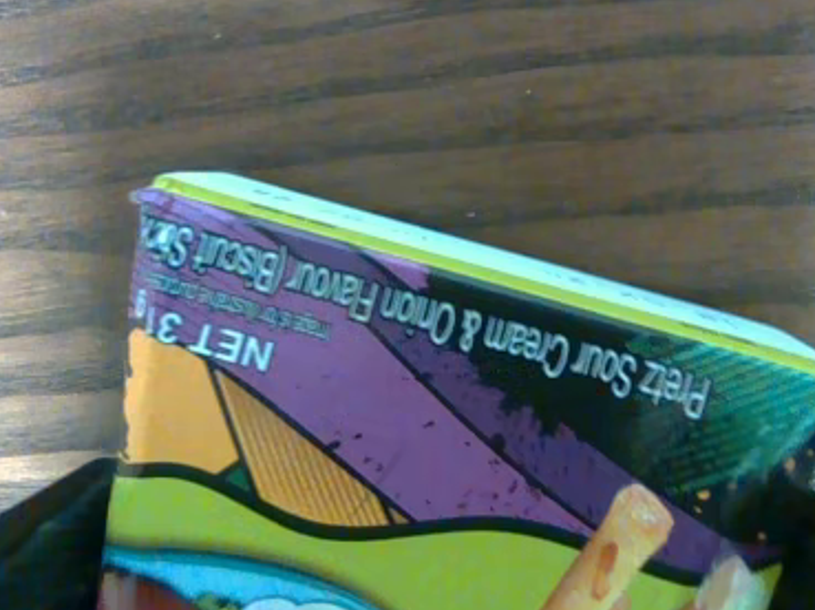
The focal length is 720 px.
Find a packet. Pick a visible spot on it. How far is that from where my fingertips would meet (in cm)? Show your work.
Where the fingertips would meet: at (417, 500), depth ≈ 9.5 cm
Packet: at (407, 392), depth ≈ 7.3 cm
Forward = object depth - fingertip depth = 7.3 - 9.5 = -2.2 cm
Right of the fingertips ≈ -0.1 cm
Down from the fingertips ≈ -1.9 cm
Straight-line distance = √(forward² + right² + down²) = √((-2.2)² + (-0.1)² + (-1.9)²) = 2.9 cm
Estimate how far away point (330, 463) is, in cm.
7.3
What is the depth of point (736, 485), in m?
0.074
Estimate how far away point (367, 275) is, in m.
0.073
